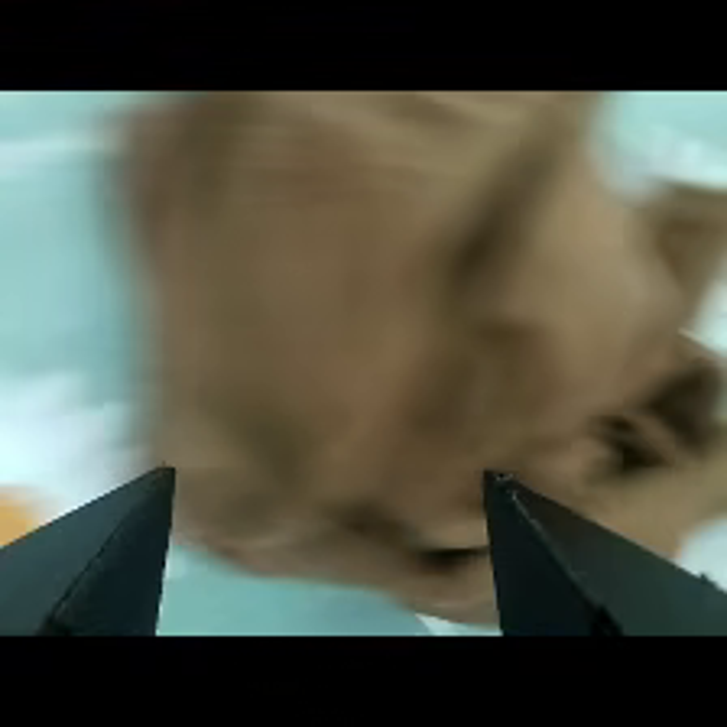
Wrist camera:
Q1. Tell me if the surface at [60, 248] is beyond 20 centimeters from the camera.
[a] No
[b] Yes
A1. [b]

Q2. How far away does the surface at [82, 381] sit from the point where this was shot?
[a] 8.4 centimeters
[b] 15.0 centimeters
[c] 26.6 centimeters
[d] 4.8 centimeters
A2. [c]

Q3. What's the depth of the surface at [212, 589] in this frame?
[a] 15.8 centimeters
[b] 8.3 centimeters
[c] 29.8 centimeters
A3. [c]

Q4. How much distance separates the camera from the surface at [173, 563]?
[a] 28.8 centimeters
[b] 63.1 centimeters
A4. [a]

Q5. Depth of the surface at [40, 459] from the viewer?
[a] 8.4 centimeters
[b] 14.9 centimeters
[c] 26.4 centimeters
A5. [c]

